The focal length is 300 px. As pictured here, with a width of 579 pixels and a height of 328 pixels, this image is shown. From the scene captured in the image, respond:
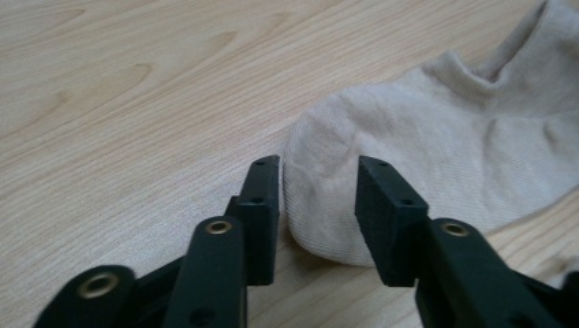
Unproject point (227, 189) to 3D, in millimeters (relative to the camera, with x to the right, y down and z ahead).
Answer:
(-25, 11, 123)

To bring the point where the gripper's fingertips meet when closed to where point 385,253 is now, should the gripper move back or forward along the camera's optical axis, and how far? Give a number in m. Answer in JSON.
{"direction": "back", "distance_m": 0.038}

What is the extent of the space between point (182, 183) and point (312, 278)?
0.211ft

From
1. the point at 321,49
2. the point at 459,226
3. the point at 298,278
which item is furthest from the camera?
the point at 321,49

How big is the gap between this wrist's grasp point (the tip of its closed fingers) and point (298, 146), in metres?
0.015

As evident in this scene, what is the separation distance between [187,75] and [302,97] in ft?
0.198

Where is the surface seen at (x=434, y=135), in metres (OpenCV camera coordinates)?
(0.062, -0.012, 0.125)

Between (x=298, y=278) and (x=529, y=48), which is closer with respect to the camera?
(x=298, y=278)

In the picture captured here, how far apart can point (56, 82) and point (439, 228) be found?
17.9 centimetres

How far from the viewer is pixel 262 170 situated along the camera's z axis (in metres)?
0.091

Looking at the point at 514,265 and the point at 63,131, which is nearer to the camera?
the point at 514,265

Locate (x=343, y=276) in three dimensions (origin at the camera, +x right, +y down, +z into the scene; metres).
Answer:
(0.020, 0.041, 0.108)

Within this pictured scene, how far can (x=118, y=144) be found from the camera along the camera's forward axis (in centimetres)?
13.1

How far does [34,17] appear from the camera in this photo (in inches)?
6.64

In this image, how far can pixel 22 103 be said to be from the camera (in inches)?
5.50

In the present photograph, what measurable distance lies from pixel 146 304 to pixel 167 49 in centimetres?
14.0

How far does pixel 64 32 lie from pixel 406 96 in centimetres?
18.6

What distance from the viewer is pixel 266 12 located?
0.178 meters

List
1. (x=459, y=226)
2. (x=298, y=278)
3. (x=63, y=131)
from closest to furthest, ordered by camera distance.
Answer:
(x=459, y=226) → (x=298, y=278) → (x=63, y=131)

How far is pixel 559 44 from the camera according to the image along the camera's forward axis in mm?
134

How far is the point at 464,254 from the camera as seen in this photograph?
0.191ft

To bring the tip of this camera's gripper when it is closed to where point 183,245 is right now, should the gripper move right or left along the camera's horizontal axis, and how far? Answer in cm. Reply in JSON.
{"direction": "left", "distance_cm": 5.0}

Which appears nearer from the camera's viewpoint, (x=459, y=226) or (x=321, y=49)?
(x=459, y=226)

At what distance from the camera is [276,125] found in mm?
139

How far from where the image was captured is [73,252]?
10.8 centimetres

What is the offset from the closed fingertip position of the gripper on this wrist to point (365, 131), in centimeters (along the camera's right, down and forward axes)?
(2.2, -2.0, 1.2)

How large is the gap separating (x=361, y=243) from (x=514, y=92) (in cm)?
11.3
